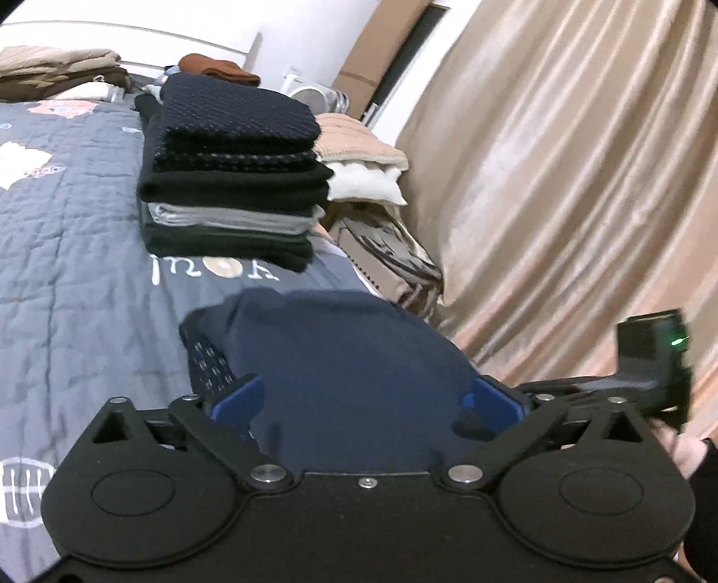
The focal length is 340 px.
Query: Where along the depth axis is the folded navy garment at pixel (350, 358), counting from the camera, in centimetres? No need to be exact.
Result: I'd estimate 29 centimetres.
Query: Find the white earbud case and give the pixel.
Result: I don't see any white earbud case in this image.
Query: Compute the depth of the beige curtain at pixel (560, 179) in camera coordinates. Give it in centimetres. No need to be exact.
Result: Estimated at 86 centimetres.
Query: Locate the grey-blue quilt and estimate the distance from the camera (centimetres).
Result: (80, 268), 29 centimetres
